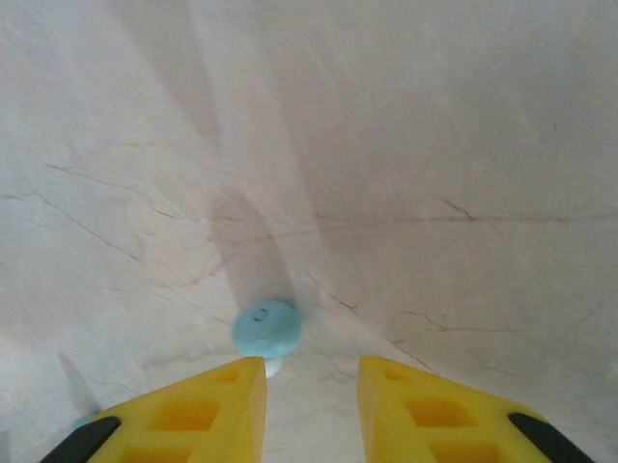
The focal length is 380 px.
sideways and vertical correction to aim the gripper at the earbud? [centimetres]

Left: 1.2 cm and up: 0.1 cm

